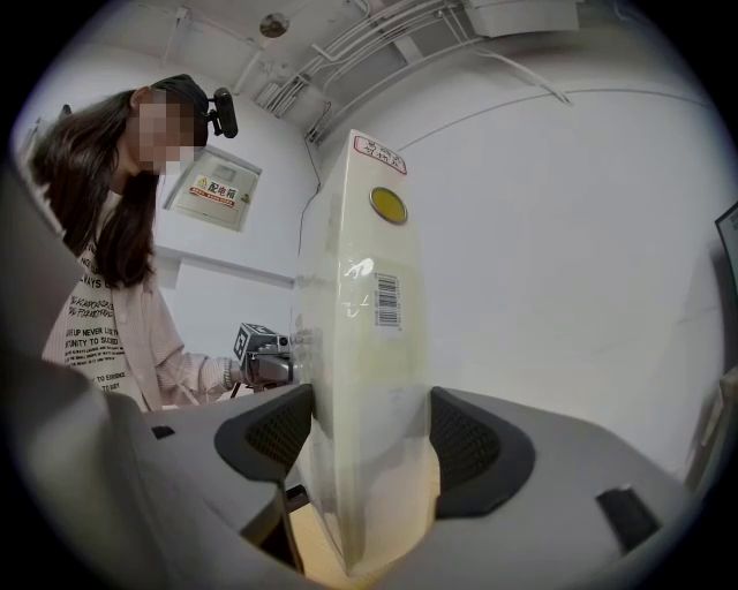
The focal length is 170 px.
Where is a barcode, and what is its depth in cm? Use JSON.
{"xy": [388, 316], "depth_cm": 9.7}
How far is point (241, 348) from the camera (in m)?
0.277
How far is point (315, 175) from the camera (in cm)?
123.1
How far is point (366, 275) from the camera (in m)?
0.097
